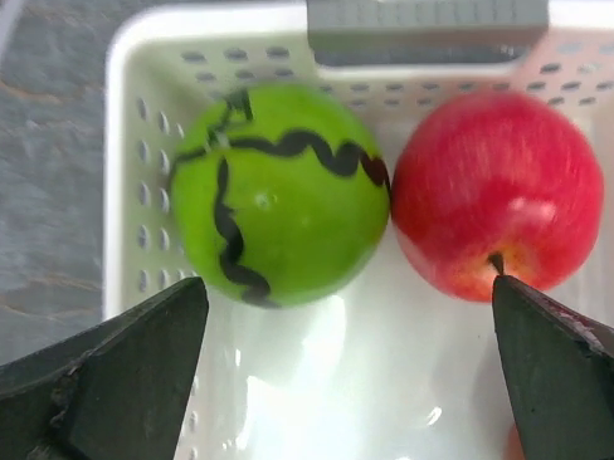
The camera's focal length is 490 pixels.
* **the green fruit - width (m):** 0.075
* **camera-to-red apple distance (m):** 0.155
* **the white basket depth estimate (m):** 0.159
* **the white basket @ (196, 24)–the green fruit @ (277, 194) distance (m):** 0.062
